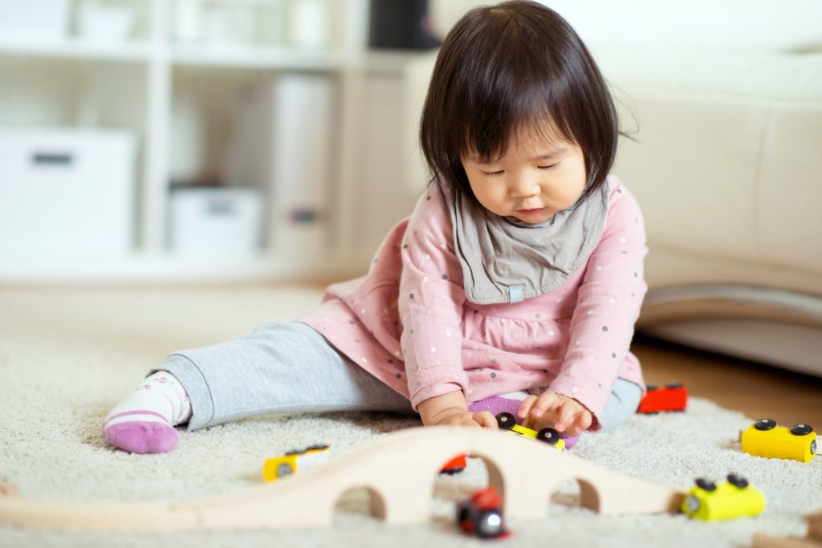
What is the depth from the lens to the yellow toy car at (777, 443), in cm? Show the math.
Edges: (739, 435), (817, 445)
Real span across the view ~ 6.4 cm
Span in pixels = sqrt((817 - 739)**2 + (445 - 435)**2) = 79 px
Focal length ~ 1980 px
Distance = focal length * real span / span in pixels = 1980 * 6.4 / 79 = 160.4 cm
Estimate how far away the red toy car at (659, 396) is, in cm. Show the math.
Edges: (640, 400), (688, 396)
Real span across the view ~ 4.3 cm
Span in pixels = sqrt((688 - 640)**2 + (400 - 396)**2) = 48 px
Distance = focal length * real span / span in pixels = 1980 * 4.3 / 48 = 177.4 cm
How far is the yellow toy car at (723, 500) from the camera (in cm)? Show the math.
Edges: (680, 508), (764, 497)
Real span across the view ~ 6.1 cm
Span in pixels = sqrt((764 - 680)**2 + (508 - 497)**2) = 85 px
Distance = focal length * real span / span in pixels = 1980 * 6.1 / 85 = 142.1 cm
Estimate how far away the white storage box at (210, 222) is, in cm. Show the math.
Edges: (168, 222), (262, 222)
Real span across the view ~ 13.7 cm
Span in pixels = 262 - 168 = 94 px
Distance = focal length * real span / span in pixels = 1980 * 13.7 / 94 = 288.6 cm
